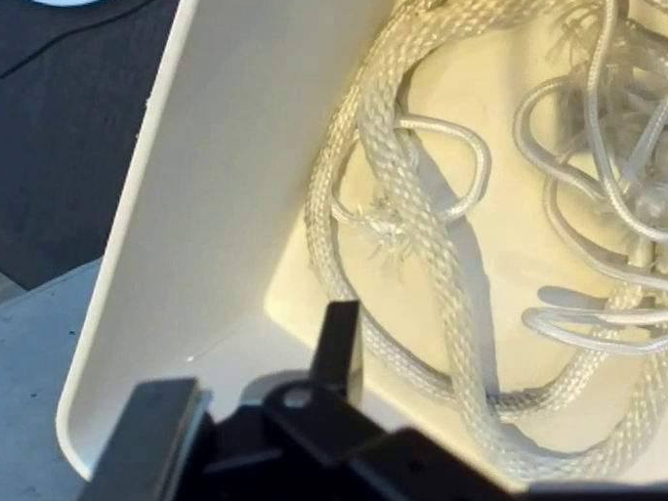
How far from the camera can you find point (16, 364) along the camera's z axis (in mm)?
719

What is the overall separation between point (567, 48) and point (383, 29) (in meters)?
0.102

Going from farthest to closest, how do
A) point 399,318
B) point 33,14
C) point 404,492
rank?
1. point 33,14
2. point 399,318
3. point 404,492

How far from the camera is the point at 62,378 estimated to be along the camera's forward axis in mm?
725

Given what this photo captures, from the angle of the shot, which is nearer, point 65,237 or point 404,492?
point 404,492

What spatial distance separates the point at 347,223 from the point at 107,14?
120.9cm

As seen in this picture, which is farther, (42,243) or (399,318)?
(42,243)

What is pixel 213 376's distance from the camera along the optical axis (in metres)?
0.414

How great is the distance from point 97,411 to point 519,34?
10.79 inches

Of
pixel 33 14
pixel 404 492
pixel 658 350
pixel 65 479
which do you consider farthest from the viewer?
pixel 33 14

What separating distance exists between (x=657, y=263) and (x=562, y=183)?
2.45 inches

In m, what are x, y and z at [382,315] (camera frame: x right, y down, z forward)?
(0.029, 0.039, 0.427)

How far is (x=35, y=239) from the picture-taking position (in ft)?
5.629

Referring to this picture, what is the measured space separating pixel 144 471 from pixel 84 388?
0.265 m

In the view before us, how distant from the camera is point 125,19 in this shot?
56.81 inches

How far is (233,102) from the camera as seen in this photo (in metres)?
0.315

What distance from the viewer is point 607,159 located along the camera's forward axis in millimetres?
330

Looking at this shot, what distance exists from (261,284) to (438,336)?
0.113 m

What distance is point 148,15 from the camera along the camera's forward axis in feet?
4.643

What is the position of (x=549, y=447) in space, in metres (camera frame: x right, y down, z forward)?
(0.125, 0.115, 0.404)

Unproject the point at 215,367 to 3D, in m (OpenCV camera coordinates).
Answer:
(-0.066, 0.067, 0.420)

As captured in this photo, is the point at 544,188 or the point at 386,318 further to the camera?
the point at 386,318

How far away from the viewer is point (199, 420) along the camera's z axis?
114 millimetres
